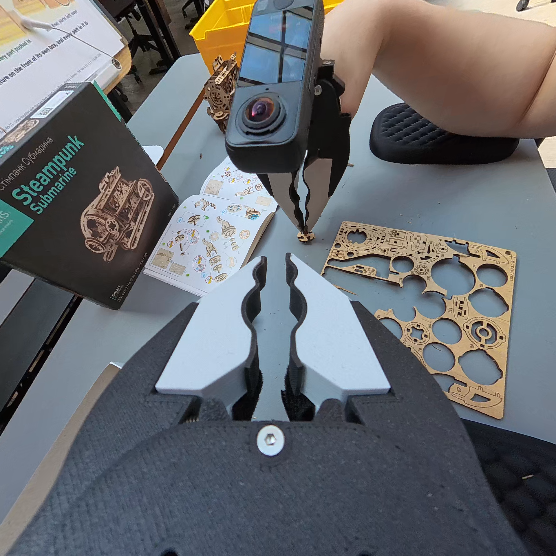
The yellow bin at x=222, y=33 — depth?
It's 444 millimeters away.
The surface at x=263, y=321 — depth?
It's 266 millimeters away.
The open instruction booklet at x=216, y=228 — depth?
It's 325 millimeters away.
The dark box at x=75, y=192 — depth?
It's 237 millimeters away.
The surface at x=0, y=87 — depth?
It's 255 millimeters away.
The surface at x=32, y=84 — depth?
It's 275 millimeters away.
